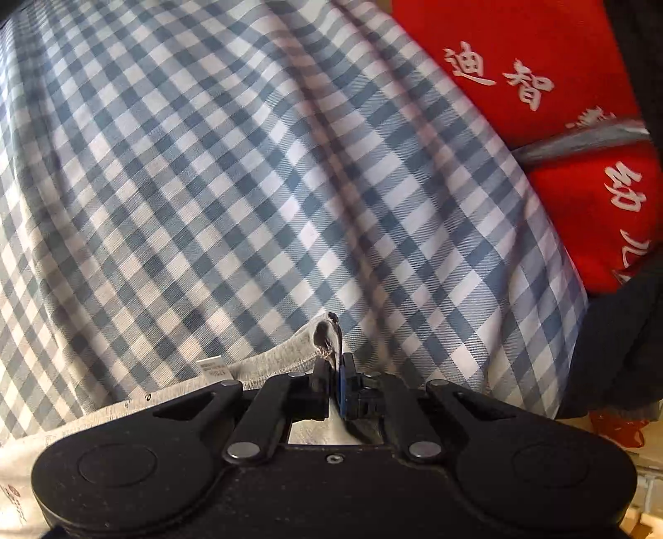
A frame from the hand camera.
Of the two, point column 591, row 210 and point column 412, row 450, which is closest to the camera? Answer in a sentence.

In the depth comparison of point column 591, row 210 and point column 412, row 450, the closer one is point column 412, row 450.

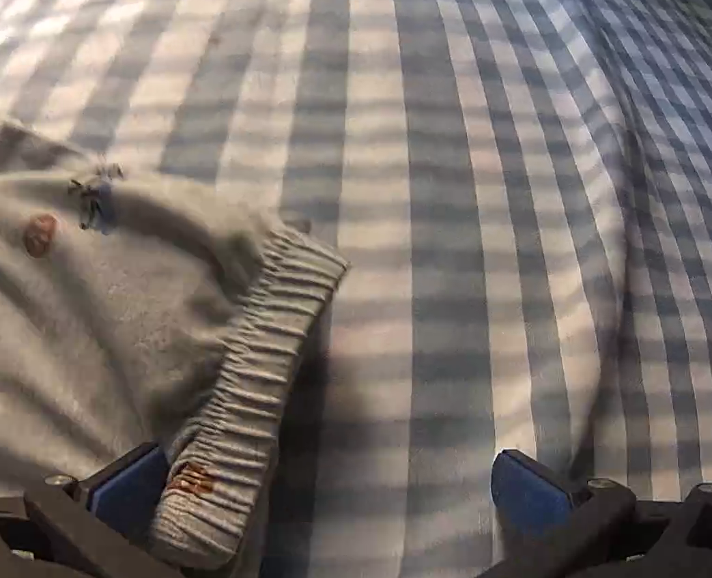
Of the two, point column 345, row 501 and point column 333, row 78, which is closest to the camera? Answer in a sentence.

In the depth comparison of point column 345, row 501 and point column 333, row 78, the closer one is point column 345, row 501.

